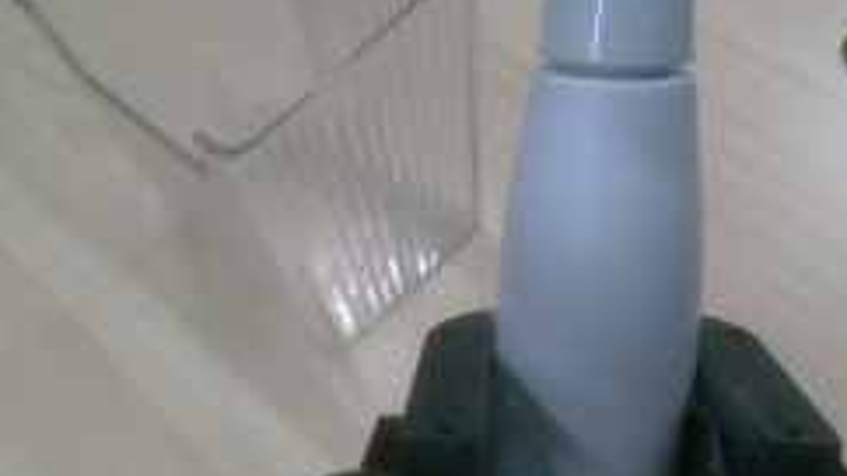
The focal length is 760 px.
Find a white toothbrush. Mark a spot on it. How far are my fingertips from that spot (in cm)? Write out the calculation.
Where the fingertips would meet: at (573, 366), depth ≈ 11.2 cm
White toothbrush: at (596, 253), depth ≈ 8.0 cm
Ahead = object depth - fingertip depth = 8.0 - 11.2 = -3.2 cm
Right of the fingertips ≈ 0.0 cm
Down from the fingertips ≈ -1.4 cm
Total distance = sqrt(ahead^2 + right^2 + down^2) = sqrt((-3.2)^2 + 0.0^2 + (-1.4)^2) = 3.5 cm
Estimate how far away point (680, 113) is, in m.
0.08
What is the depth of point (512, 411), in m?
0.09
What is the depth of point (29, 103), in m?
0.35
